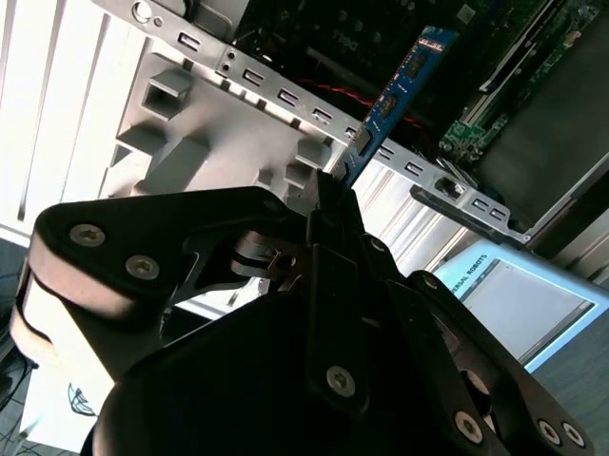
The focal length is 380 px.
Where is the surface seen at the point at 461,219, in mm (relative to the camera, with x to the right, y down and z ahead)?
(120, -4, 287)

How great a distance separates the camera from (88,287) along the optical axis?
7.1 centimetres

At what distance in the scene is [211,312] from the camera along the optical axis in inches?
20.75

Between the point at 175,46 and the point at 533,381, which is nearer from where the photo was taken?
the point at 533,381

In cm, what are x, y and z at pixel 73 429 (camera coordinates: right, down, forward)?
(-111.8, 99.9, 181.4)

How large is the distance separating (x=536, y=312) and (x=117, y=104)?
0.561 m

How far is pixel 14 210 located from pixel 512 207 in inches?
21.31

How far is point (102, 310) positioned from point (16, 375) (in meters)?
2.231

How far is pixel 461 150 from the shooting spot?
0.389m

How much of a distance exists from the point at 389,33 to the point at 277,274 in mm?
299

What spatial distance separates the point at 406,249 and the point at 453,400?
0.407 m

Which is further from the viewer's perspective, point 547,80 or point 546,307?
point 546,307

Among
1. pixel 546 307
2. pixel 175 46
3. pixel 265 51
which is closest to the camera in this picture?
pixel 175 46

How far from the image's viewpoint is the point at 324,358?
70mm

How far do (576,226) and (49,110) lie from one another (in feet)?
1.989

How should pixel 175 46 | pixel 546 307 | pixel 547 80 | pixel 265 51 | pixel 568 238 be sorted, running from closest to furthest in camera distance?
pixel 175 46, pixel 265 51, pixel 547 80, pixel 568 238, pixel 546 307

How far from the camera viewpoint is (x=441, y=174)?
0.234 meters

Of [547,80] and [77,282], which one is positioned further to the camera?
[547,80]

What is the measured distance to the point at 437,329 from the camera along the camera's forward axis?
0.091 metres

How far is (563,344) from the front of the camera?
20.76 inches

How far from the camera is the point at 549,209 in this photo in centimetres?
26.8

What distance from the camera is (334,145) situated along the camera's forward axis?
40.1 cm

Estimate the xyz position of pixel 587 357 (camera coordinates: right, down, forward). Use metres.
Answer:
(1.397, 0.653, 1.832)
